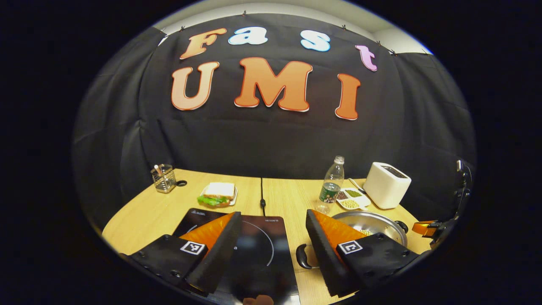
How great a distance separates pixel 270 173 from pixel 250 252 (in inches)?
20.92

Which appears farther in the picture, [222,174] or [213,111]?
[222,174]

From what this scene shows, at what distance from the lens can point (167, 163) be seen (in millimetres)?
700

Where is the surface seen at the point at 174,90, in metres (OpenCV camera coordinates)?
(-0.538, -0.406, 0.541)

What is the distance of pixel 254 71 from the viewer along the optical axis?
0.538 meters

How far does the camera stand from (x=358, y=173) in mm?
663

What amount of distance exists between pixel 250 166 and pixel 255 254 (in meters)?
0.536

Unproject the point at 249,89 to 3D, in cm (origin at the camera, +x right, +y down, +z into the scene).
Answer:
(-9.7, -34.5, 57.1)

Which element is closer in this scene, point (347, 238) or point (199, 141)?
point (347, 238)

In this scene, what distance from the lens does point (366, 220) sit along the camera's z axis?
27.5cm

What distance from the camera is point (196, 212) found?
0.995 ft

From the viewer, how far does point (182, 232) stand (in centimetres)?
21.8

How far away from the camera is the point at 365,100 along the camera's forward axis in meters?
0.582

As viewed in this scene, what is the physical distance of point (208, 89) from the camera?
0.558 m

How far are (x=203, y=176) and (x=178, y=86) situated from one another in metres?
0.586

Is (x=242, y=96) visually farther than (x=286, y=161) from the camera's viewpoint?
No

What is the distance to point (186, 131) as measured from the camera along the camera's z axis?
0.630m

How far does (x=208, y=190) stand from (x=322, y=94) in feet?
2.284

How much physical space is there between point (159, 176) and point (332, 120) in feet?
2.794

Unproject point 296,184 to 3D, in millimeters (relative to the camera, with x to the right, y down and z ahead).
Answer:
(126, 162, 615)

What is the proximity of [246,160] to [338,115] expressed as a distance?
1.802 ft
